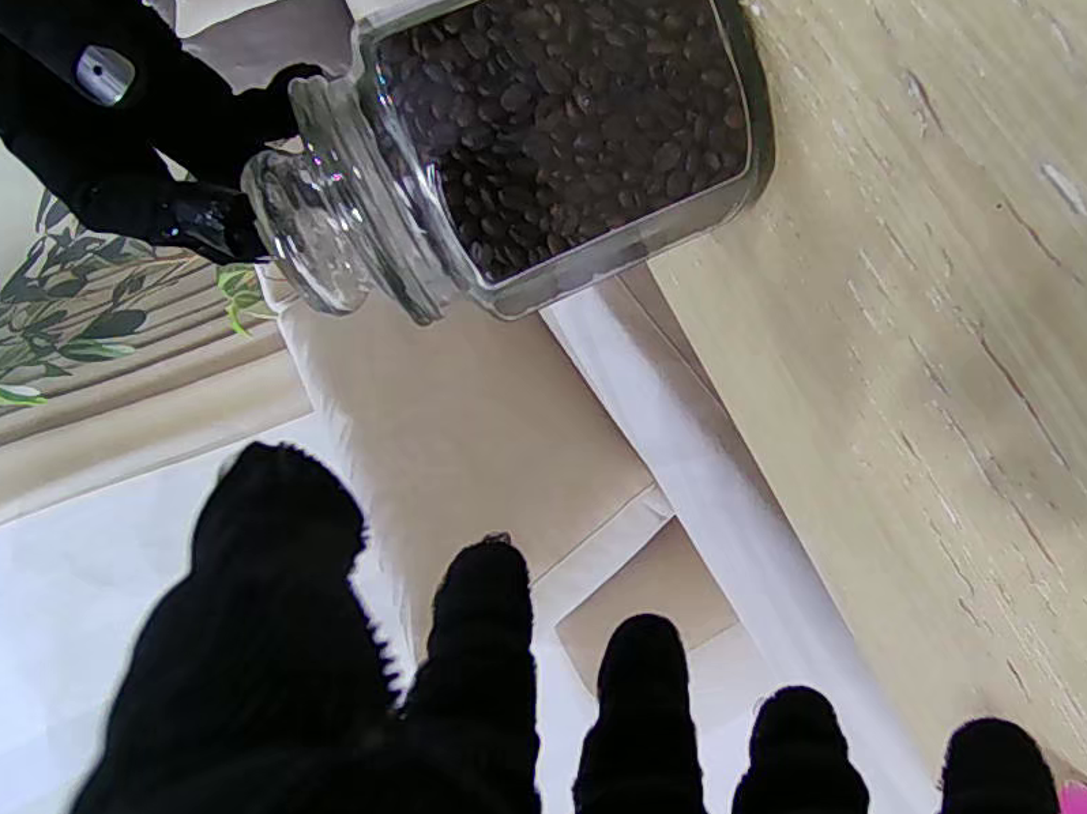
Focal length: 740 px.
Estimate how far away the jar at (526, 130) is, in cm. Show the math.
Physical span ≈ 17.1 cm
Edges: (263, 236), (752, 41)
Span in pixels = √((752 - 263)² + (236 - 41)²) = 526 px
Distance = focal length · physical span / span in pixels = 740 · 17.1 / 526 = 24.1 cm
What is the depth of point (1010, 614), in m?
0.293
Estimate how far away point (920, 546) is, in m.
0.349
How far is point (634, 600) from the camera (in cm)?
52.9
